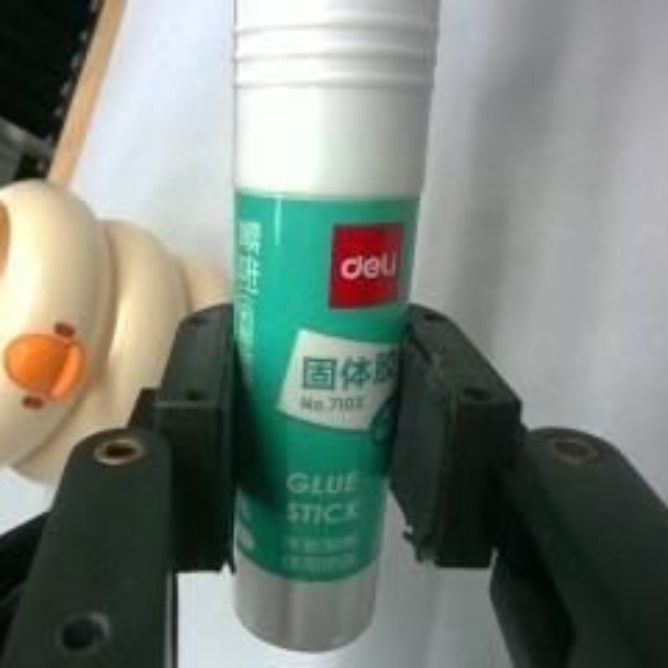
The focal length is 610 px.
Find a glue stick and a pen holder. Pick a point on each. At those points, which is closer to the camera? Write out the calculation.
Glue stick: at (332, 84), depth: about 7.5 cm
Pen holder: at (62, 293), depth: about 17.7 cm
Comparison: 7.5 < 17.7
Closer to the camera: glue stick
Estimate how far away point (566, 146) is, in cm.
17.5
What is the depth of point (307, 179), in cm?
7.9
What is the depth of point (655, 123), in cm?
15.9
